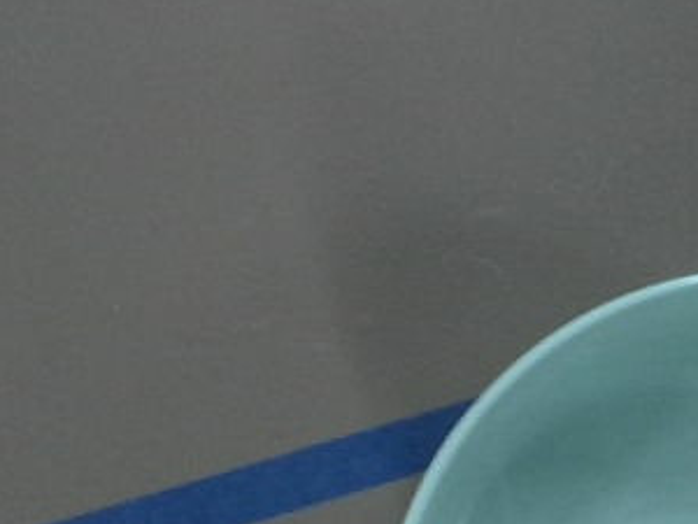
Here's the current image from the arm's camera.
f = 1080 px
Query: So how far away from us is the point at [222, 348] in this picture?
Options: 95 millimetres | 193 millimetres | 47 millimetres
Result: 193 millimetres
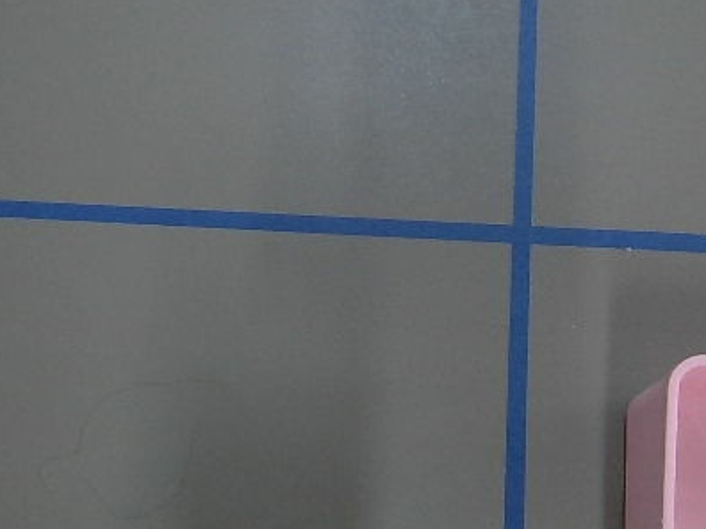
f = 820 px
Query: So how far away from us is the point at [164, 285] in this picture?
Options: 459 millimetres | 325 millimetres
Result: 459 millimetres
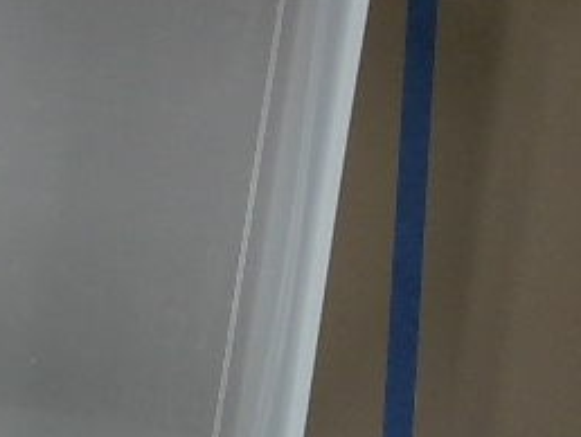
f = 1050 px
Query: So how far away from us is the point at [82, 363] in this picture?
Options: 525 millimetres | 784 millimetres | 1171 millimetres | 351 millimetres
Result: 351 millimetres
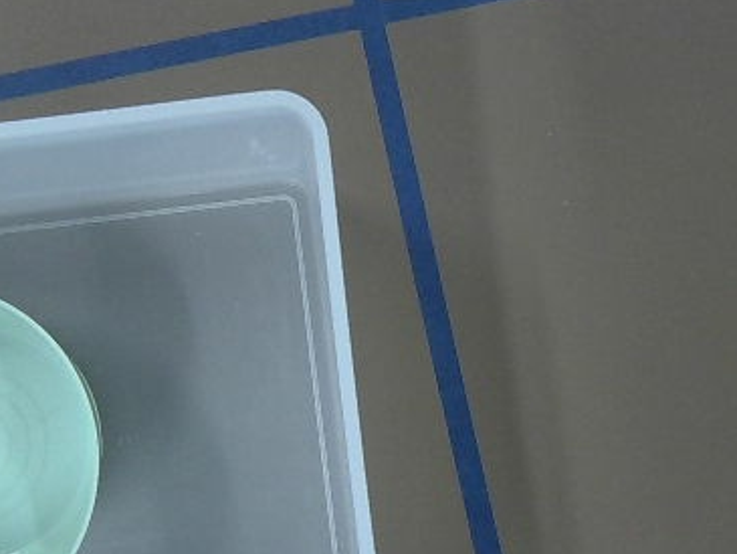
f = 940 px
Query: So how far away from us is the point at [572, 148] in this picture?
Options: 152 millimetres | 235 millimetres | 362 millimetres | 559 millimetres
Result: 362 millimetres
